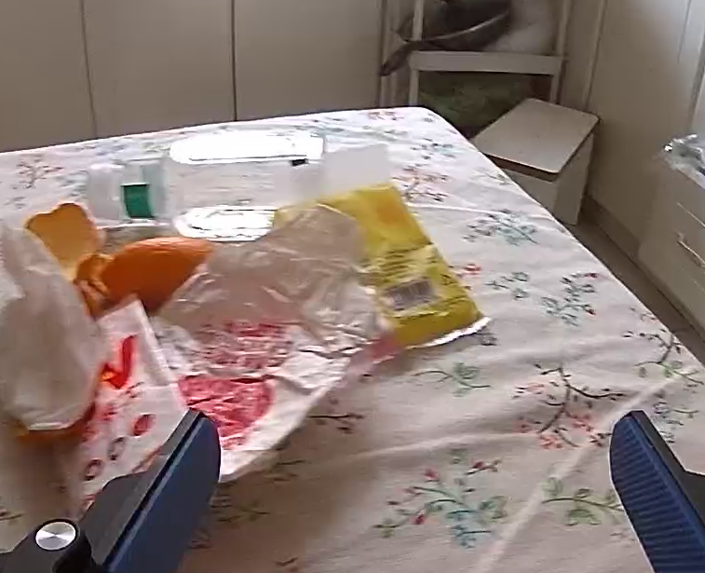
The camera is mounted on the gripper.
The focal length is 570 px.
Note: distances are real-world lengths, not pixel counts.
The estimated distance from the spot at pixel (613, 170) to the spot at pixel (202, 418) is 1135 millimeters.
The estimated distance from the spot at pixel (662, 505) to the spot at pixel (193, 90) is 1390 millimeters.
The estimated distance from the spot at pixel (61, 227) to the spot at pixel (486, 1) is 1123 millimeters.
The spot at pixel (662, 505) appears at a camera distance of 83 millimeters.
